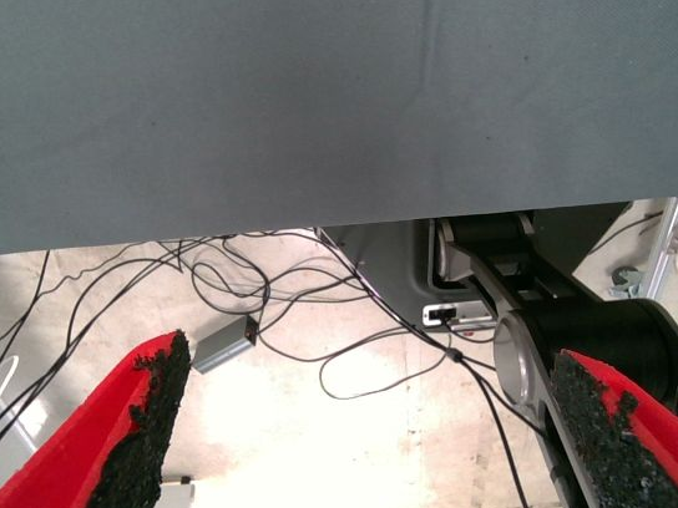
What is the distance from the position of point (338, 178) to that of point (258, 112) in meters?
0.051

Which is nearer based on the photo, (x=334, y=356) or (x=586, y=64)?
(x=586, y=64)

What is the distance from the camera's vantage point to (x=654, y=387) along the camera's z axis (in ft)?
1.699

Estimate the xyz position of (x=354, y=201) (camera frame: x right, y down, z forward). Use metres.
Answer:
(0.008, -0.027, 0.250)

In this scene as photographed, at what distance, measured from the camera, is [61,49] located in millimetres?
199

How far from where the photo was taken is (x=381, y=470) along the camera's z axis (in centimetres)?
190.6

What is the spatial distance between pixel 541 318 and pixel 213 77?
1.545ft

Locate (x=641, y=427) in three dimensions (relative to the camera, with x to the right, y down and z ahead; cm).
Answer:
(4.5, 2.6, 7.3)

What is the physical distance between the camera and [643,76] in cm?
22.2

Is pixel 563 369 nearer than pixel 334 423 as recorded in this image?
Yes

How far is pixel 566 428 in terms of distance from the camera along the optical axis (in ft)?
0.321

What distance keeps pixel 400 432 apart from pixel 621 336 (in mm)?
1362

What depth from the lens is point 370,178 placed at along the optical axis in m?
0.243

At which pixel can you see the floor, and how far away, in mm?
(294, 436), 1766 mm

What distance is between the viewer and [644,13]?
20.6 cm

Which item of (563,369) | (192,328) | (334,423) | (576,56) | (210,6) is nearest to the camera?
(563,369)

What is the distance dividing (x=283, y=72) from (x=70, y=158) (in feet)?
0.365

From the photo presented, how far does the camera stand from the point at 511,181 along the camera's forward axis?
0.816 feet
